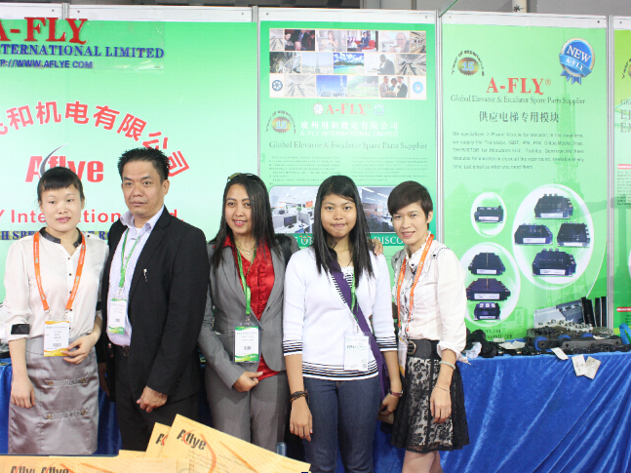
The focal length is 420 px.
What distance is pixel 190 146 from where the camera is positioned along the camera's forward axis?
2.91 meters

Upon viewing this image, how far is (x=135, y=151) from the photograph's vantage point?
1764 mm

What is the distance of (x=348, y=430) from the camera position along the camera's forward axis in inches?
64.0

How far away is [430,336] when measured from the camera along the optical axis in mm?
1754

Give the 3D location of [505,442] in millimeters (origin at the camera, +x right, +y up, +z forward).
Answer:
(1093, -1183, 2452)

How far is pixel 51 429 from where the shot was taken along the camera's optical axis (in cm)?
171

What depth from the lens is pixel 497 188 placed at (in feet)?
10.2

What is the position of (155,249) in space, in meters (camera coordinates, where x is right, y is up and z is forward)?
(-0.62, -0.05, 1.65)

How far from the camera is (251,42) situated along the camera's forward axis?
290 cm

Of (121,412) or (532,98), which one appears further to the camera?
(532,98)

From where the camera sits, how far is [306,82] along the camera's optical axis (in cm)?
294

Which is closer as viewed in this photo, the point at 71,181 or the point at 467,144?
the point at 71,181

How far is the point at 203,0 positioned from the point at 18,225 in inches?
107

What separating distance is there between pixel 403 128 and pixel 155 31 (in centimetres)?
183

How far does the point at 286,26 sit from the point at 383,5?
1.68 m

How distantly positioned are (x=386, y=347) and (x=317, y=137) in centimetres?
170

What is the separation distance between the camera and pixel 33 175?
2.84 meters

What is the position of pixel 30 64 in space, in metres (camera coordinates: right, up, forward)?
(-1.90, 1.15, 2.82)

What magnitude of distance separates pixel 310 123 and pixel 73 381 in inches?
81.9

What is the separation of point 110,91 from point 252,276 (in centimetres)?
195

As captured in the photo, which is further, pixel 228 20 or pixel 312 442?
pixel 228 20
